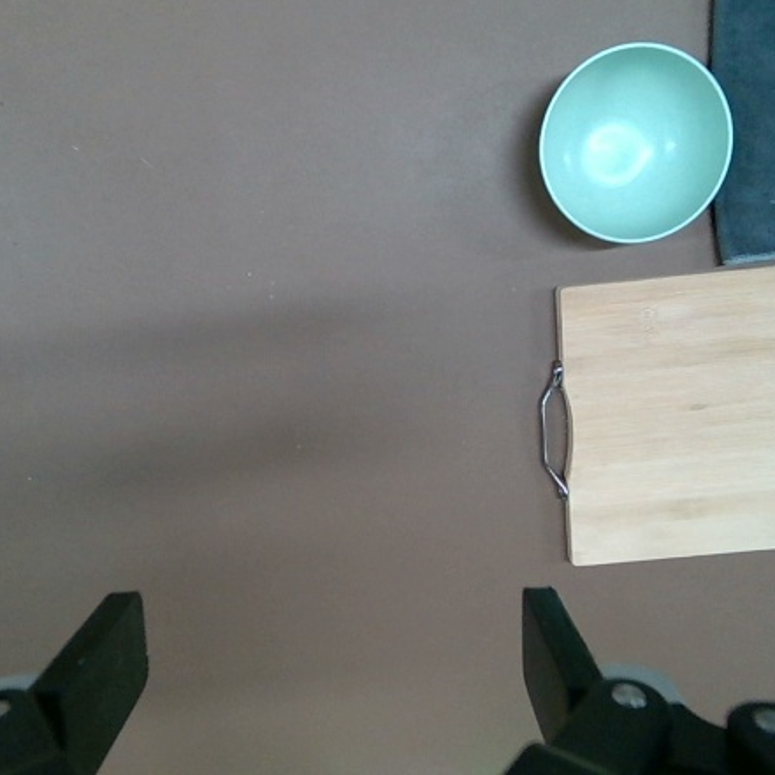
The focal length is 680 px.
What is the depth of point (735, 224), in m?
0.52
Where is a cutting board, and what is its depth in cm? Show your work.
Position in the image: (717, 419)
Edge pixels: (739, 270), (761, 548)
Span in the image = sqrt((761 - 739)^2 + (548 - 270)^2) = 279 px
Real span ≈ 23.5 cm
Distance = focal length * real span / span in the image = 680 * 23.5 / 279 = 57.3 cm
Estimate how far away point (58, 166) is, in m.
0.53
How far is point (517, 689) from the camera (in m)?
0.60
